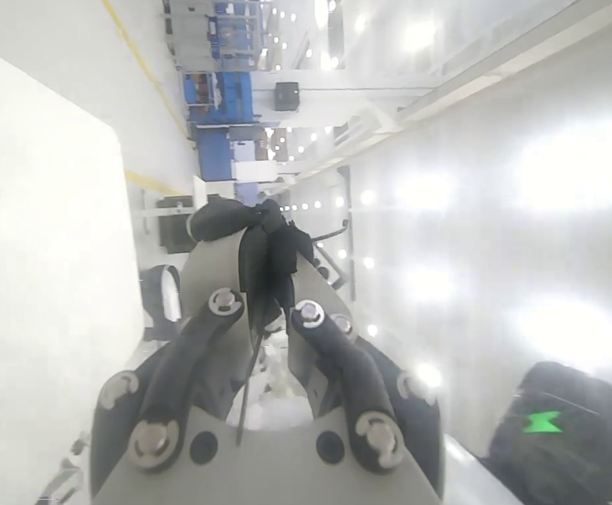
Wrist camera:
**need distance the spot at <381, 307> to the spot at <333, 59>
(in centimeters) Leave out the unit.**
513

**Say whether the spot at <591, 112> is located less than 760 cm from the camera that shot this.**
Yes.

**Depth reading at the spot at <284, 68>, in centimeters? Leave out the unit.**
588

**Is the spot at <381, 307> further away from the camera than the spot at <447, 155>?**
Yes.

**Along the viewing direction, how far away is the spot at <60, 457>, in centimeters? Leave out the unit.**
43

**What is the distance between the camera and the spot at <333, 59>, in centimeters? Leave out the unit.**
578

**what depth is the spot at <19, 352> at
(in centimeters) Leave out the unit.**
36

